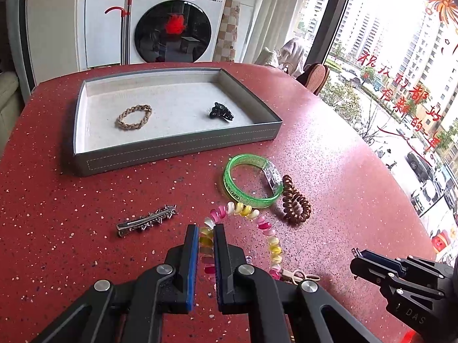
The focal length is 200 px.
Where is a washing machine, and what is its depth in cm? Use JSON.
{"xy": [175, 16], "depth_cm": 92.9}
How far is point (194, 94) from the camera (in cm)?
36.1
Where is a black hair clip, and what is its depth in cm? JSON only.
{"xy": [219, 110], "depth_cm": 30.8}
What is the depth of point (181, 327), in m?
0.133
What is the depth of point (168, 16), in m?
0.913
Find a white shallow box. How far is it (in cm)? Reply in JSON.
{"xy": [181, 96], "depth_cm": 34.8}
